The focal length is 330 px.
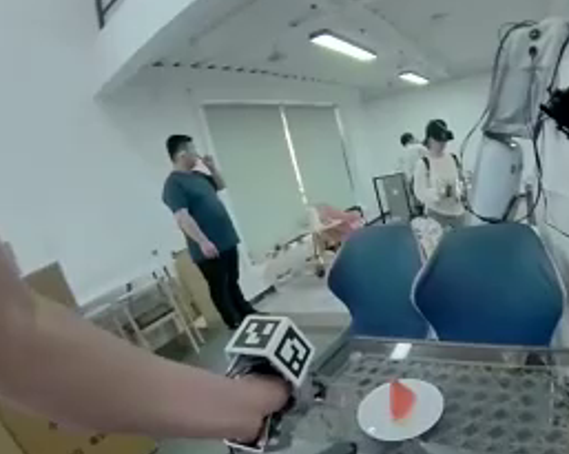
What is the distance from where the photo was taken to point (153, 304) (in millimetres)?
2742

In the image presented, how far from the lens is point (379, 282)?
1162mm

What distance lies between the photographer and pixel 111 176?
3.127 m

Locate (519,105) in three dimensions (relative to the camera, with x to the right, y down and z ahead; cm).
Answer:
(58.9, -35.0, 73.1)

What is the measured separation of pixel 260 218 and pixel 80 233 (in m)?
2.228

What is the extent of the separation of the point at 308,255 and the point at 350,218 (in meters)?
0.817

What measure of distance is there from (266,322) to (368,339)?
1.476ft

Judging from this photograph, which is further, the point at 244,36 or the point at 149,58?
the point at 244,36

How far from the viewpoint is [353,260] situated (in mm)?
1258

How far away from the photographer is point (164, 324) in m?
2.714

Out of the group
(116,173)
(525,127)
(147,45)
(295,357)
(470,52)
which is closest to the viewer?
(295,357)

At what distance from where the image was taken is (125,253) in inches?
123.19

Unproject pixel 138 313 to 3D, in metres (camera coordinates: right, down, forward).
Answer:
(-1.161, 0.634, 2.597)

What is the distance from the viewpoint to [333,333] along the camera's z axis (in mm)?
2363

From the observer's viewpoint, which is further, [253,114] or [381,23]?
[253,114]

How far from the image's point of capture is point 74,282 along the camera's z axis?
108.47 inches

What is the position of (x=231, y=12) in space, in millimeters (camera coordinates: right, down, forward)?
(-514, -1787, 2729)

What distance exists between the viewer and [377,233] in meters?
1.227

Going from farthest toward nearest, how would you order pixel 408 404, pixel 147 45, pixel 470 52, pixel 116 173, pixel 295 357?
pixel 470 52 > pixel 116 173 > pixel 147 45 > pixel 408 404 > pixel 295 357

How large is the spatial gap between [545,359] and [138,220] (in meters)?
3.387

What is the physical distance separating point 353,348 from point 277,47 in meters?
3.815

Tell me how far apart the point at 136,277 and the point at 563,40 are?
9.714 feet

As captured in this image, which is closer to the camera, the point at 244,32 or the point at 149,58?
the point at 149,58
